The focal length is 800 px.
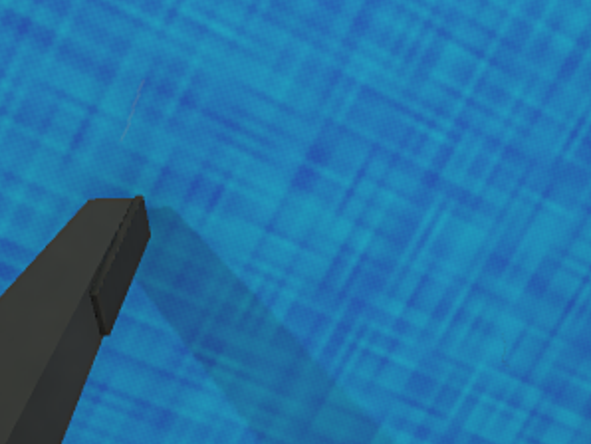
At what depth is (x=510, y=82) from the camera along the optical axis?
0.11 m

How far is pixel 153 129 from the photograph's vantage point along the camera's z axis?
114mm

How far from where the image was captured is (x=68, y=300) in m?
0.10

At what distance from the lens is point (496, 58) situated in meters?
0.11

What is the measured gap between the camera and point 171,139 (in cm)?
11.5

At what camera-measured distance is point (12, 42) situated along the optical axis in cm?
11.0

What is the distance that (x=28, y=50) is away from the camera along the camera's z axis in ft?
0.36

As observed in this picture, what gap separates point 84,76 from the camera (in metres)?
0.11

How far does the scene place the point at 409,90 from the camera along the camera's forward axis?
0.372ft
